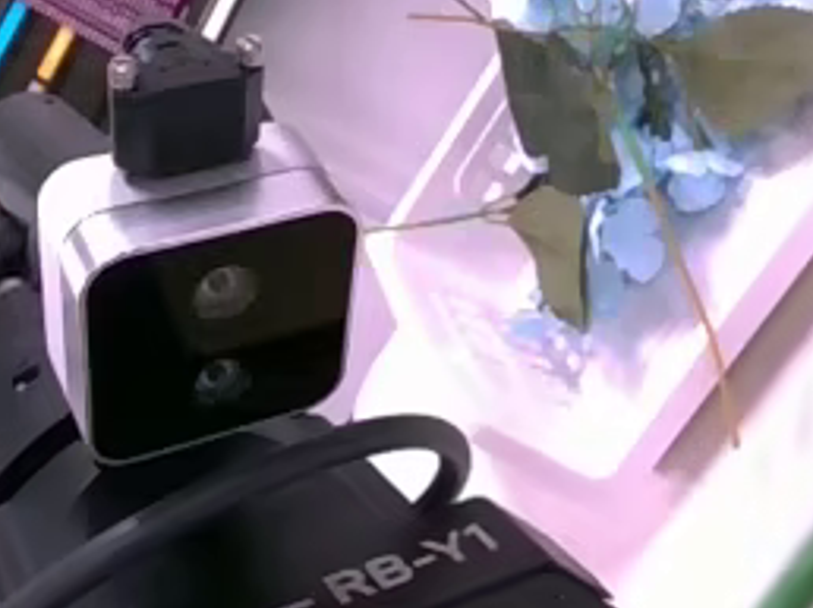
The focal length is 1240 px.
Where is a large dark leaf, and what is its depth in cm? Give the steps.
Pixel: (556, 108)
Endpoints: (544, 37), (575, 194)
Apparent span = sqrt((575 - 544)^2 + (194 - 37)^2) = 160 px
Real span ≈ 9.3 cm
Depth = focal length * real span / apparent span = 1240 * 9.3 / 160 = 72.1 cm
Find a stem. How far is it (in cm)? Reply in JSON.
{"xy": [666, 218], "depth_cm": 73.5}
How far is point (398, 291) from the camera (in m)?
0.823
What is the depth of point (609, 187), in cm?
72.0
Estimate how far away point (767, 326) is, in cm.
66.5
